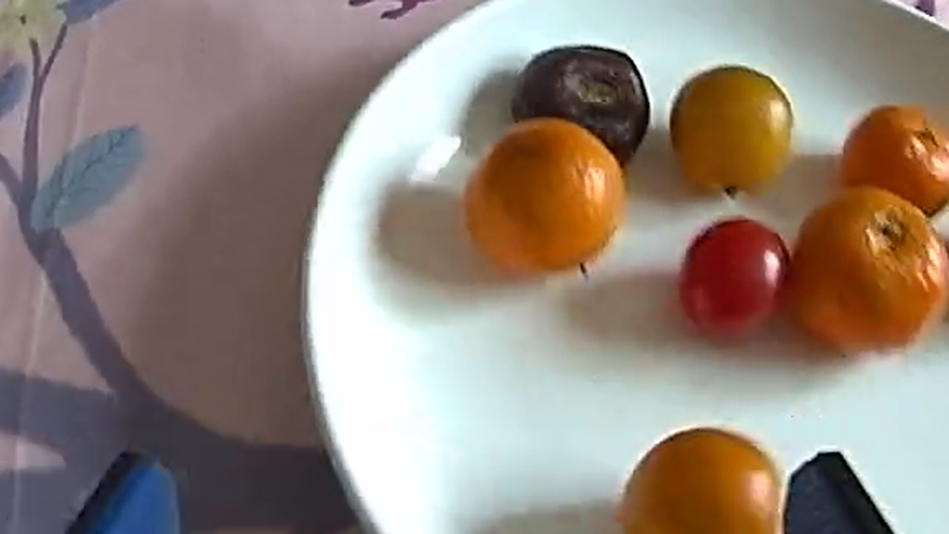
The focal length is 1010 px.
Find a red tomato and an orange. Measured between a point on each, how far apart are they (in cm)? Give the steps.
Red tomato: at (736, 271), depth ≈ 25.2 cm
Orange: at (543, 197), depth ≈ 25.2 cm
Gap in the image plane ≈ 5.3 cm
Depth gap = 25.2 - 25.2 = 0.0 cm
Straight-line distance = √(gap in the image plane² + depth gap²) = √(5.3² + 0.0²) = 5.3 cm
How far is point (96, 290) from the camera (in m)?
0.268
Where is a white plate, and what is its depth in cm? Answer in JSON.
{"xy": [489, 413], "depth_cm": 24.7}
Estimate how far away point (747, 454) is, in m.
0.206
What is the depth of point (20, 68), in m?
0.318
